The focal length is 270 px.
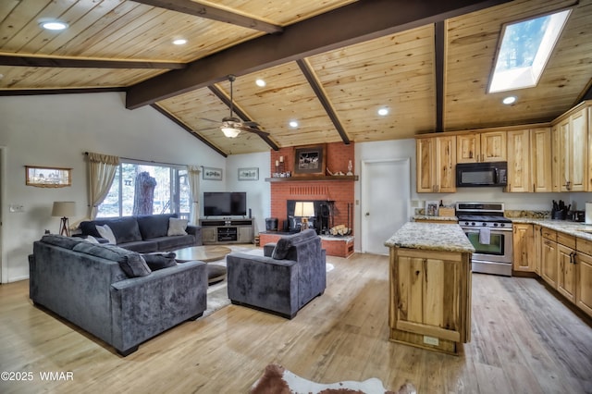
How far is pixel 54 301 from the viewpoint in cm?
309

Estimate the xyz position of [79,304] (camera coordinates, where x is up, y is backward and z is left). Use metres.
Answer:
(-1.08, -2.76, 2.18)

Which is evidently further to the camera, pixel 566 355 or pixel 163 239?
pixel 163 239

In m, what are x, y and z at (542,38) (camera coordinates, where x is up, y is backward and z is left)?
(2.09, -3.61, -3.24)

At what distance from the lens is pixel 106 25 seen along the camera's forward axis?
2.84 meters

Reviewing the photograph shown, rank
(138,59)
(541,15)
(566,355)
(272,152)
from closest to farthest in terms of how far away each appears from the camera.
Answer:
(566,355), (541,15), (138,59), (272,152)

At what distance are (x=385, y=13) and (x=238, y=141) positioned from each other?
5200 mm

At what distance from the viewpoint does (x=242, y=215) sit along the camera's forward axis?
7641 mm

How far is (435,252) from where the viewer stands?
2439 millimetres

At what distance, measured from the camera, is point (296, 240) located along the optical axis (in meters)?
3.31

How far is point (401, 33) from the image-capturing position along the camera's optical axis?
11.4 ft

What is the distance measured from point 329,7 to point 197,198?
18.4 ft

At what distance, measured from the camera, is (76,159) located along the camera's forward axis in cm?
508

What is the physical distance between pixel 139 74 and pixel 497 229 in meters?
6.61

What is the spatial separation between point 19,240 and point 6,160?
130 cm

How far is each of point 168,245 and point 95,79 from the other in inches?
127

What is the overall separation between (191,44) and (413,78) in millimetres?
3285

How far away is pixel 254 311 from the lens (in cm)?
328

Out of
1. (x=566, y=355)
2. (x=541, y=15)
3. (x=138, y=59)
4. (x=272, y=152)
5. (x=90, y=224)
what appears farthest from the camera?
(x=272, y=152)

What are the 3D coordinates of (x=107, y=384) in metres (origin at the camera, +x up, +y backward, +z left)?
(-1.38, -2.03, 1.39)

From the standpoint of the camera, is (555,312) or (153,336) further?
(555,312)

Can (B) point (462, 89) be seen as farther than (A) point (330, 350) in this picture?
Yes

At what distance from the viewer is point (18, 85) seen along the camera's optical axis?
4203 mm
